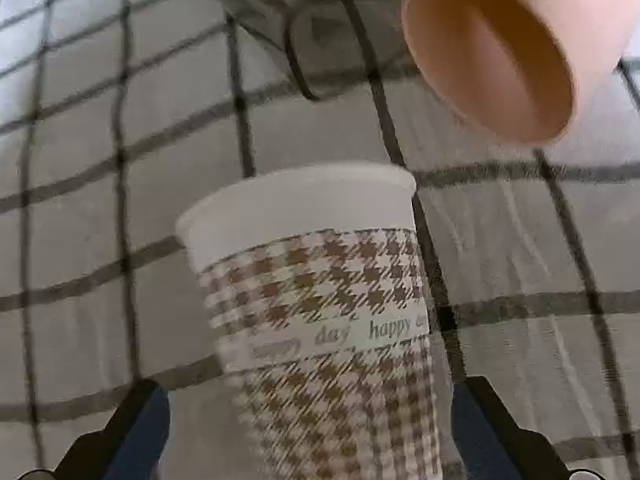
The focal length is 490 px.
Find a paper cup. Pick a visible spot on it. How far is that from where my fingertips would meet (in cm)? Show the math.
Where the fingertips would meet: pixel (312, 391), depth ≈ 12.9 cm
Paper cup: pixel (325, 347), depth ≈ 10.7 cm
Forward = object depth − fingertip depth = 10.7 − 12.9 = -2.2 cm
Right of the fingertips ≈ 0.3 cm
Down from the fingertips ≈ -1.6 cm
Straight-line distance = √(forward² + right² + down²) = √((-2.2)² + 0.3² + (-1.6)²) = 2.7 cm
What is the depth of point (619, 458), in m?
0.135
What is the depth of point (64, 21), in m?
0.253
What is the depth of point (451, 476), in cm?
14.7
